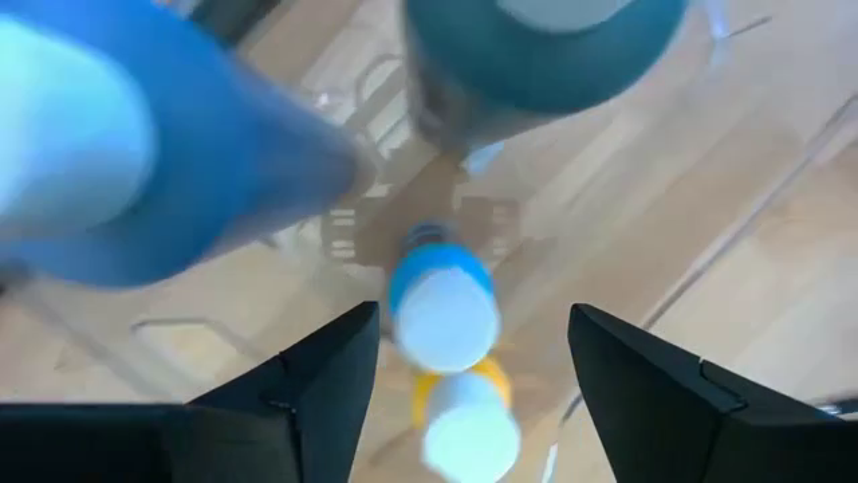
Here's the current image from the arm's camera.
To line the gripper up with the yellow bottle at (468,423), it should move 0.0 cm left and 3.2 cm down.
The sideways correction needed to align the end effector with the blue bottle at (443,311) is 0.7 cm left.
